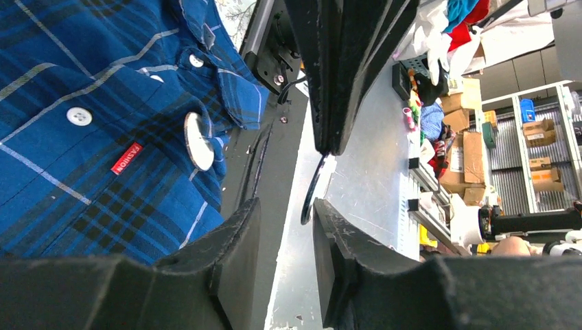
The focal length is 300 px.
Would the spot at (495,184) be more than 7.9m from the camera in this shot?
no

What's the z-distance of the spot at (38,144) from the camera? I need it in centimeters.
It's roughly 17.7cm from the lens.

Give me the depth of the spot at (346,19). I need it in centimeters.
The depth is 9.8cm.

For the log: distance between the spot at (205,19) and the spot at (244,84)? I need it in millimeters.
It's about 76mm.

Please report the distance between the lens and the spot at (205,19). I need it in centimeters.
The depth is 29.3cm.

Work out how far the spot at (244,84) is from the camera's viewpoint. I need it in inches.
Around 11.6in.

